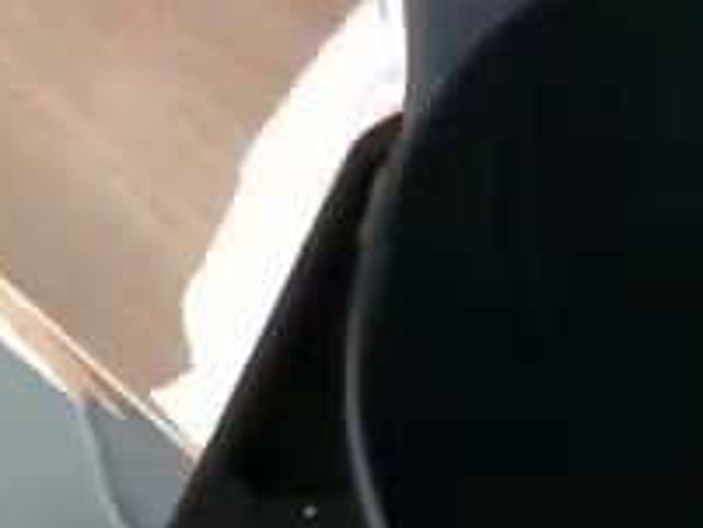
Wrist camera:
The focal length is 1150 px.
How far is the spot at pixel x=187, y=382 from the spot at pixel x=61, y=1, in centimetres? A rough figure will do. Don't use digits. Twenty-six centimetres.
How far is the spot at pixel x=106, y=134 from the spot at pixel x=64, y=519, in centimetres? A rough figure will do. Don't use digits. Seventy-three centimetres.
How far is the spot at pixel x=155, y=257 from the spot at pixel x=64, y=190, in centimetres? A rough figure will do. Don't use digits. Seven centimetres.
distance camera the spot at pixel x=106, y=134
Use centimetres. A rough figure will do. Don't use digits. Sixty-three centimetres.
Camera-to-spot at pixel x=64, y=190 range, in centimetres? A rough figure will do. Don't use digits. Sixty-two centimetres.
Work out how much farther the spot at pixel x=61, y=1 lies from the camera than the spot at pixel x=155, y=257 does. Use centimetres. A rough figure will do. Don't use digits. Nine centimetres.
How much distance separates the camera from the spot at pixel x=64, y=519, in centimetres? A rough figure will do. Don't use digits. One hundred twenty-six centimetres.
